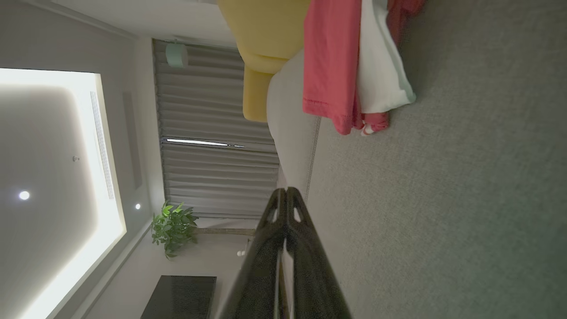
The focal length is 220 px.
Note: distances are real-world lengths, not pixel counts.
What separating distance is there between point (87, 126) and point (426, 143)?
328.9cm

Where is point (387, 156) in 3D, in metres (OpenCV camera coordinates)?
(0.086, -0.017, 0.182)

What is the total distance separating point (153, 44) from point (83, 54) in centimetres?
106.9

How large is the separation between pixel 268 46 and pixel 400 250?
1.169m

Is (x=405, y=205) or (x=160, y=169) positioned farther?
(x=160, y=169)

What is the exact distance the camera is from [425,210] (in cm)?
14.2

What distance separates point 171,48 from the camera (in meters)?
2.601

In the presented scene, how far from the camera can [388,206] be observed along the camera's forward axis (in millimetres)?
176

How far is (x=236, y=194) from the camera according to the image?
3.998 meters

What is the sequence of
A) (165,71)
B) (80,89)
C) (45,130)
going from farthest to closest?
(165,71) > (80,89) > (45,130)

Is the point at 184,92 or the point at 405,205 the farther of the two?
the point at 184,92

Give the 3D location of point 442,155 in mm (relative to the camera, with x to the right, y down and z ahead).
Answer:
(97, -13, 133)

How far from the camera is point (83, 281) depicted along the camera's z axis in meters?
2.290

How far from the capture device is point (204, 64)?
10.403 ft

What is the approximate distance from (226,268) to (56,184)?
2.125 m

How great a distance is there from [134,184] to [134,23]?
224.6 cm

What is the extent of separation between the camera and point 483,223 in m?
0.109

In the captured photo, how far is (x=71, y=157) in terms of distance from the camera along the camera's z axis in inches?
88.14

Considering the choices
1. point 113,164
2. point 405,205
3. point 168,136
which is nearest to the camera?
point 405,205

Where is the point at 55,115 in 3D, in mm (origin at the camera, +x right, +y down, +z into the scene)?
(-2186, -588, 1993)

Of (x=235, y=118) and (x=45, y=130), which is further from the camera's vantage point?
(x=235, y=118)

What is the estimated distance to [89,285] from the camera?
243.5cm

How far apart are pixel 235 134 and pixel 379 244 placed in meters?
3.606
